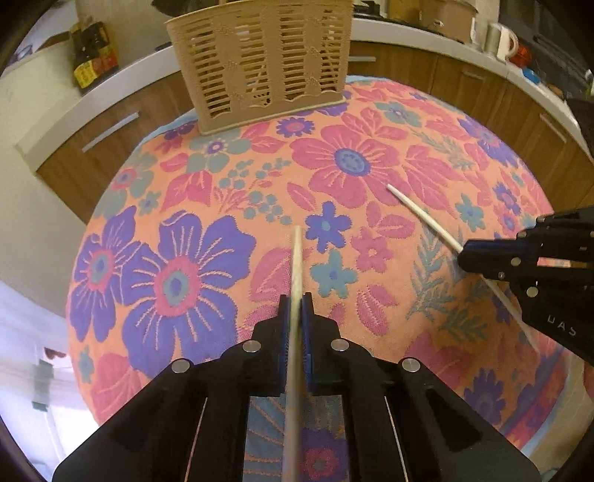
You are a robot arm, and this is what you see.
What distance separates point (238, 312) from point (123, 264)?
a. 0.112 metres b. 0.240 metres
a.
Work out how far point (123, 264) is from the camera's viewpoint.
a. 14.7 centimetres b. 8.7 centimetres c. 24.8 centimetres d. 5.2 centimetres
a.
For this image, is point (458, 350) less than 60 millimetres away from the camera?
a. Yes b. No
b.
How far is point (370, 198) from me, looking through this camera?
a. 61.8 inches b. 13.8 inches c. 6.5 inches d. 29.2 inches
c.
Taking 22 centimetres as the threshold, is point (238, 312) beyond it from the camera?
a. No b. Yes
a.
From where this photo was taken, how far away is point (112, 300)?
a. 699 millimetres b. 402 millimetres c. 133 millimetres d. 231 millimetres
c.
